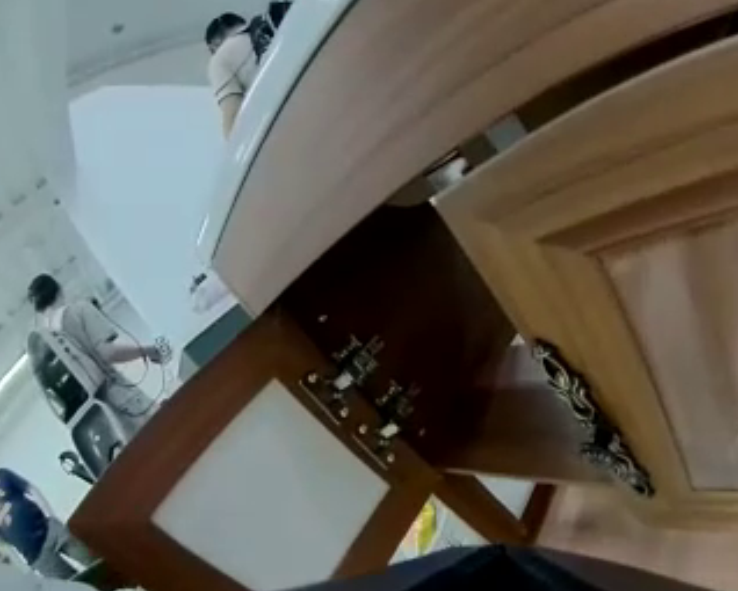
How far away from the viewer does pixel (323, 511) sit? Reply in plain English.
Relative to the camera, pixel (323, 511) sits at a depth of 33.1 centimetres.
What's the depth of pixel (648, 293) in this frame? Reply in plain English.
Pixel (648, 293) has a depth from the camera of 10.6 centimetres.
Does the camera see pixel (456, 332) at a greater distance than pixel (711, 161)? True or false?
true
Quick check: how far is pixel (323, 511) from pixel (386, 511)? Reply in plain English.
Measured in 3D, the distance from pixel (323, 511) to pixel (386, 511) is 7.5 centimetres.
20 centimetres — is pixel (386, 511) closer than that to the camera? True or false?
false
